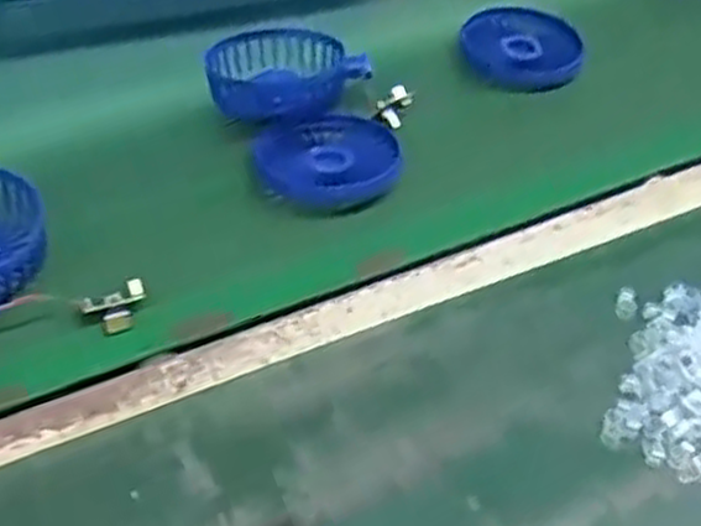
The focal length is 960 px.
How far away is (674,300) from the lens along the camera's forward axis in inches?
19.83

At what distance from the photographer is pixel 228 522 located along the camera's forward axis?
40.0 centimetres

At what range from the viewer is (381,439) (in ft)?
1.415

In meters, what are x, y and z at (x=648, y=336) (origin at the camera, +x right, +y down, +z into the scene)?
(0.149, 0.037, 0.488)

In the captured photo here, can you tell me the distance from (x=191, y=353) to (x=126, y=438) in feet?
0.210

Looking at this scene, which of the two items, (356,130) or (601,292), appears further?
(356,130)

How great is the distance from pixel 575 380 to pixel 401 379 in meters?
0.086

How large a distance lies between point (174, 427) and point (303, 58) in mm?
280

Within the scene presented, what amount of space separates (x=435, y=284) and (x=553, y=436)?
10.7 cm

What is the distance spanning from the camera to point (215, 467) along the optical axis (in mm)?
416

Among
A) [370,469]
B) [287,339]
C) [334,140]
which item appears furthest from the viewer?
[334,140]

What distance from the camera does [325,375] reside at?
0.450 metres

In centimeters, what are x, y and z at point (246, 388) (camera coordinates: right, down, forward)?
(-4.8, 5.7, 44.2)

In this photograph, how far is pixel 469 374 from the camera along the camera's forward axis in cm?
46.2

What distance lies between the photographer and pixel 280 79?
0.601 metres

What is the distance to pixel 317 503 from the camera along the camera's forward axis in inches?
16.13

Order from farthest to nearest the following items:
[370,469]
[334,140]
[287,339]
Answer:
[334,140], [287,339], [370,469]

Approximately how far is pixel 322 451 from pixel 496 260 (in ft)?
0.527

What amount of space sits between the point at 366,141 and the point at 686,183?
0.191 metres

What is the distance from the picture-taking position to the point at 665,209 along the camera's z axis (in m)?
0.560

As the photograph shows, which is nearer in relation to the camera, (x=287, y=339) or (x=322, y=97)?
(x=287, y=339)

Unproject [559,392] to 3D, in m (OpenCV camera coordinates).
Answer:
(0.099, 0.062, 0.462)

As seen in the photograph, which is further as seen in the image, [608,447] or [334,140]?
[334,140]
